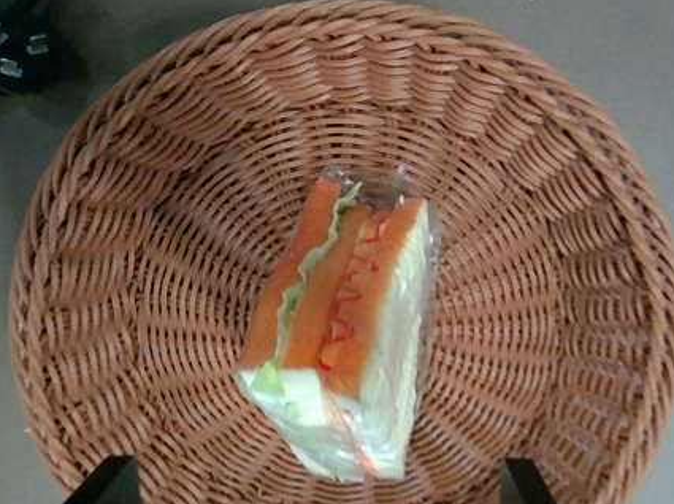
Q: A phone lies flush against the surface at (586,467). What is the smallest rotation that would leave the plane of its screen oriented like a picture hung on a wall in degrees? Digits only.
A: 29
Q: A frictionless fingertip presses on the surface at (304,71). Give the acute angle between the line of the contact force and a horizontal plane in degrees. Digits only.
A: 33
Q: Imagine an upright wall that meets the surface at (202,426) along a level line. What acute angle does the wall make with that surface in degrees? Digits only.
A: 87
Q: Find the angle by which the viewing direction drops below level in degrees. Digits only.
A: 79
